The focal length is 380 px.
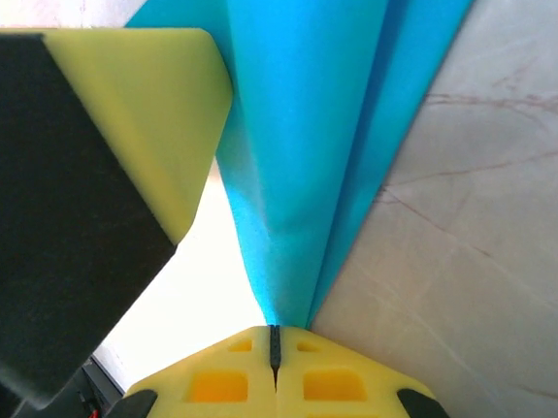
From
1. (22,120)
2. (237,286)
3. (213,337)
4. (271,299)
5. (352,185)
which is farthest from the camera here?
(213,337)

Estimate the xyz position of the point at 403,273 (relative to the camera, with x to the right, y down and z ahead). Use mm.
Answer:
(21, 11, 66)

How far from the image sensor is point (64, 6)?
0.143 m

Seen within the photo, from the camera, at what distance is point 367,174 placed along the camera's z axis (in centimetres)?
6.3

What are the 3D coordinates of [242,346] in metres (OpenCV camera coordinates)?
(-0.008, 0.029, 0.079)

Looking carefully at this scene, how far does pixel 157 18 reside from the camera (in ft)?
0.256

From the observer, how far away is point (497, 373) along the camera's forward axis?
59 millimetres

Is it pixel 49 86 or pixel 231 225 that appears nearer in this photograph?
pixel 49 86

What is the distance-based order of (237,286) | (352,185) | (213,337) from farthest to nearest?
(213,337) → (237,286) → (352,185)

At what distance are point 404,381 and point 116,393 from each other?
0.294 m

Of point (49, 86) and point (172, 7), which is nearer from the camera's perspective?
point (49, 86)

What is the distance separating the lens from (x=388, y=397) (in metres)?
0.061

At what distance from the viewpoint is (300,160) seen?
2.54 inches

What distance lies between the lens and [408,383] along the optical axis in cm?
6.5

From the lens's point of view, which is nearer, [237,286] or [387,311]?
[387,311]

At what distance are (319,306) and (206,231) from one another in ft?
0.147

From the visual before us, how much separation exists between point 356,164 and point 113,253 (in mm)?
41

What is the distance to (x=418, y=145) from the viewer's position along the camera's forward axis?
2.25 inches

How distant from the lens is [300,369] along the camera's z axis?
2.75 inches

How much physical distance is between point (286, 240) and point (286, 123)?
24 millimetres

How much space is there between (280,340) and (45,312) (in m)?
0.047

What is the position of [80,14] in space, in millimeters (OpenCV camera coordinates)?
(-72, -71, 135)

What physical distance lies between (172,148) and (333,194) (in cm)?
2.8
